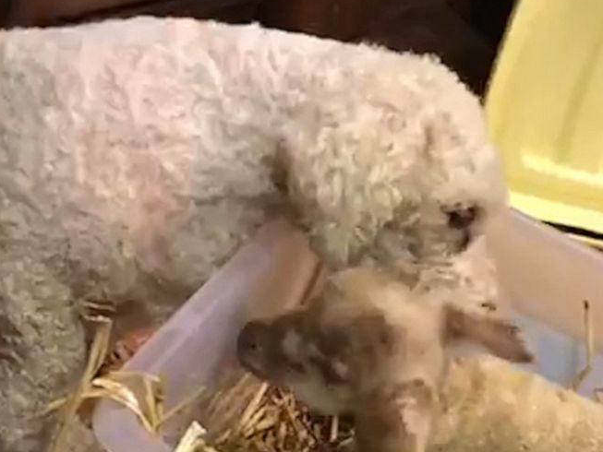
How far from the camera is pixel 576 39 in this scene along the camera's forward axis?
0.73 meters

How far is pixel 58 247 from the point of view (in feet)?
2.58

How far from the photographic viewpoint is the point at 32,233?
0.79 m

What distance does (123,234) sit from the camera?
78 cm

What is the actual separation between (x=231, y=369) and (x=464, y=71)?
194mm

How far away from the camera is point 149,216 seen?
778mm

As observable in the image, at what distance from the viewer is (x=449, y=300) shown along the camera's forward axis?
756mm

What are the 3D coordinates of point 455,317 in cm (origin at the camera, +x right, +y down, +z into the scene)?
(8, 5, 75)

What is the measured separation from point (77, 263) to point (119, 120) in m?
0.08

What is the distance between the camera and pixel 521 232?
0.76m

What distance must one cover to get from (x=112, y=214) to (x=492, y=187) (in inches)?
7.8

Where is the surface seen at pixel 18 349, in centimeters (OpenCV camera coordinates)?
(-15, 6, 79)

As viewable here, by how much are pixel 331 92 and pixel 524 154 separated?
0.34 feet

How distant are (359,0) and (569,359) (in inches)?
9.3

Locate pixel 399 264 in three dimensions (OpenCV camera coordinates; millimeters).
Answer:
(51, 20, 764)

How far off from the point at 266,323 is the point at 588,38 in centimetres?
21

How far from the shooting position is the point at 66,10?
75 centimetres

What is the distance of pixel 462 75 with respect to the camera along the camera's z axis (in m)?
0.74
